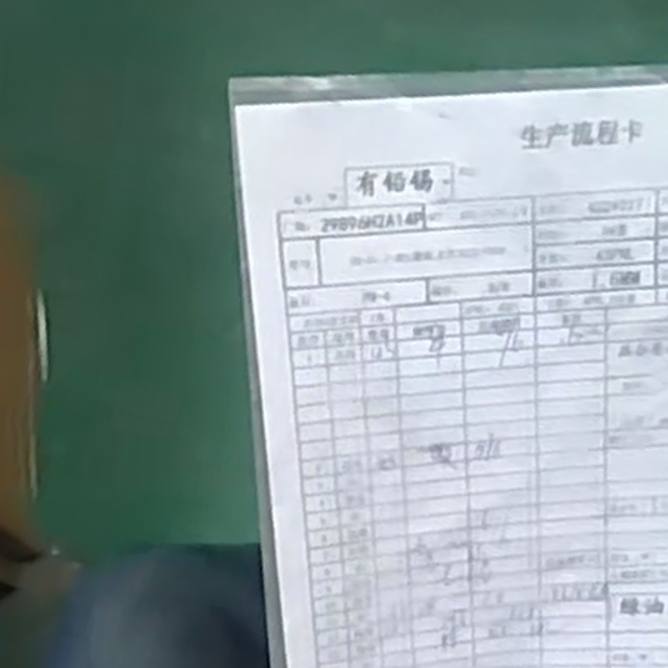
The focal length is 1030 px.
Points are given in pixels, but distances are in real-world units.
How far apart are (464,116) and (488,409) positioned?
3.59 inches

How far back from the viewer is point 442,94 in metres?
0.32

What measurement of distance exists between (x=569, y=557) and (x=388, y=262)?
0.12m

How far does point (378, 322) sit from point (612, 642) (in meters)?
0.14

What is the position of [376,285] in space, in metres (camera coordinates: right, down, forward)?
(0.014, -0.014, 0.326)

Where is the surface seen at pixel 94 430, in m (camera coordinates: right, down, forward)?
(-0.256, 0.106, 1.108)

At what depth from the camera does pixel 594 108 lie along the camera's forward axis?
0.32 meters

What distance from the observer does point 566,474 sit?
340 mm

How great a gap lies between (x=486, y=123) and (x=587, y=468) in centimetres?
11.6

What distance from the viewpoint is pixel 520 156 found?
1.067 ft

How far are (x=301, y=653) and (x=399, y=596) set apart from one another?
1.51 inches

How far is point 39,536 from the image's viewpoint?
1.01m

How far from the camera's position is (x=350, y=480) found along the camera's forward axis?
0.33m

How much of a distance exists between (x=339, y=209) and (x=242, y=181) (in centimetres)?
3.0

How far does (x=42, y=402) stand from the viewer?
1075 millimetres

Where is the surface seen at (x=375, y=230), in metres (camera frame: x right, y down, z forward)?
(0.013, -0.031, 0.324)

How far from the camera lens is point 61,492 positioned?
1079mm

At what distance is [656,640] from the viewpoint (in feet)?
1.11
